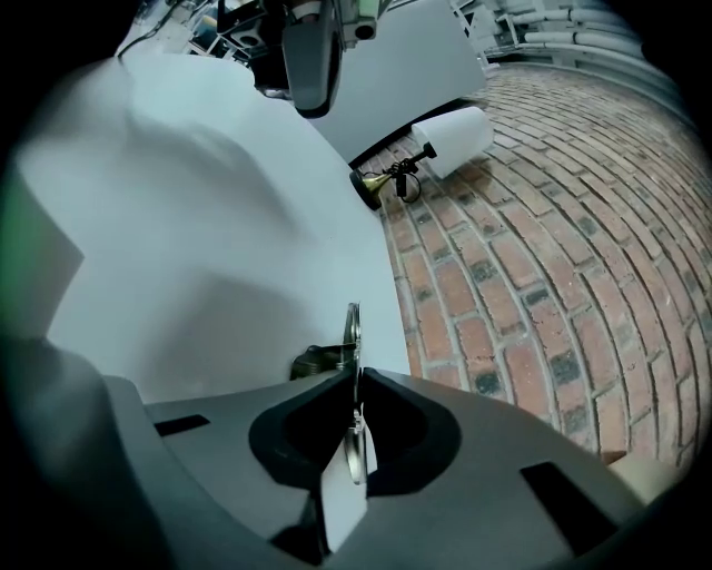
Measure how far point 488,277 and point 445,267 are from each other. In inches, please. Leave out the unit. 3.3
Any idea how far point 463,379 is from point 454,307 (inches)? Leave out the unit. 4.6
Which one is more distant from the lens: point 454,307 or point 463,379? point 454,307
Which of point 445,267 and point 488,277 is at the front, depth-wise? point 488,277
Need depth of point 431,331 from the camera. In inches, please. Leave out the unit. 10.7
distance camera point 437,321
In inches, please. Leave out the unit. 10.7
